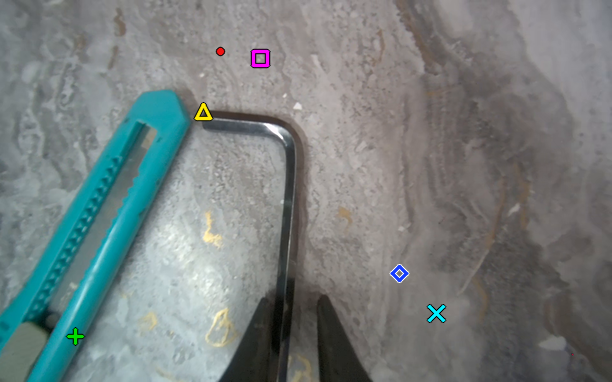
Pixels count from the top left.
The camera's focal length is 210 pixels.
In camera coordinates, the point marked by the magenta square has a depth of 10.0 cm.
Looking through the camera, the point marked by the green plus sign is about 8.8 cm away.
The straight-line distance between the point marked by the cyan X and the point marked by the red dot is 15.3 cm.
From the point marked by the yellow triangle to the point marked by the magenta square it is 3.5 cm.
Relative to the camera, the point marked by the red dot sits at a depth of 9.9 cm.
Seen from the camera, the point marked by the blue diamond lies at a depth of 10.0 cm.
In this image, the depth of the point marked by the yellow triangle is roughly 9.9 cm.
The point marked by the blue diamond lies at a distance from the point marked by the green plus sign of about 14.2 cm.
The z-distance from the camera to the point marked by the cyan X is 10.0 cm.
